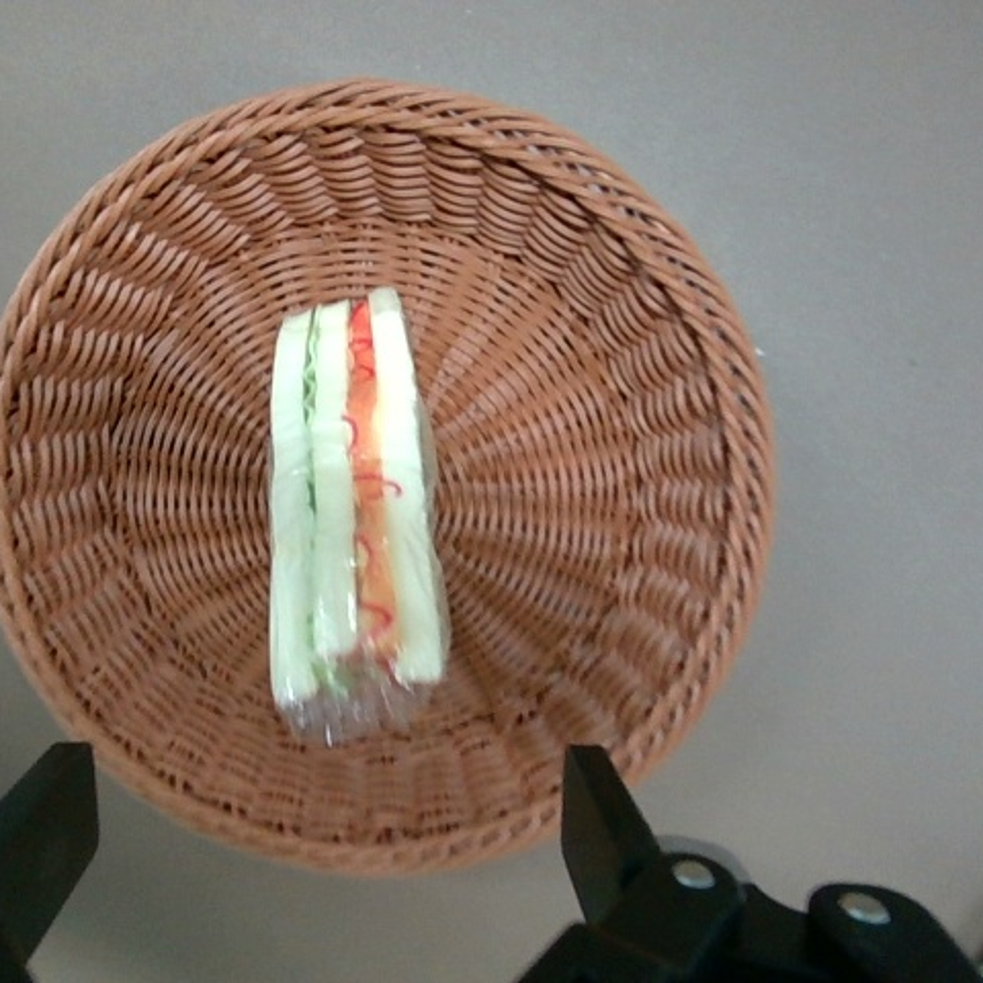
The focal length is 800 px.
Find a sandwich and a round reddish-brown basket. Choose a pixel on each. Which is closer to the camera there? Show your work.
Sandwich: pixel (355, 502), depth: about 24.7 cm
Round reddish-brown basket: pixel (596, 408), depth: about 31.6 cm
Comparison: 24.7 < 31.6
Closer: sandwich
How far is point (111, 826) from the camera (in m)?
0.38
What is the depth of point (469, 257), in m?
0.31
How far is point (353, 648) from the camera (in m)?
0.23
